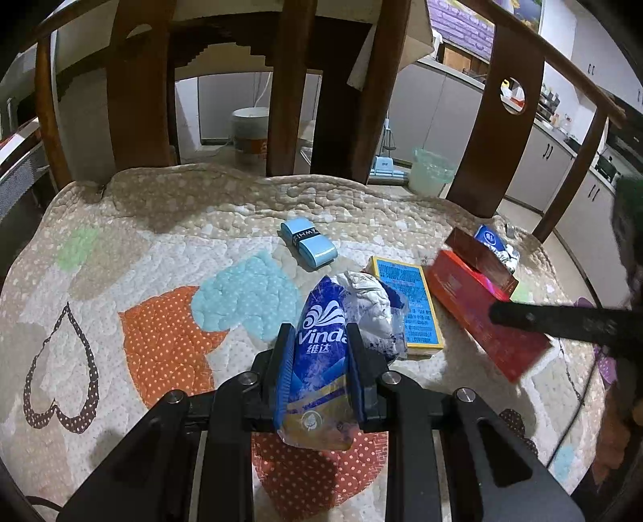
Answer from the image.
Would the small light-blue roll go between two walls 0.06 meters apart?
yep

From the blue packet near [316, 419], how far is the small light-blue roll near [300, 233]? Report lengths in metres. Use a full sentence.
The vector from the blue packet near [316, 419] to the small light-blue roll near [300, 233] has a length of 0.177 meters.

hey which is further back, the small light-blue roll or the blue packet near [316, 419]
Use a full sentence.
Of the small light-blue roll and the blue packet near [316, 419], the one with the larger depth is the small light-blue roll.

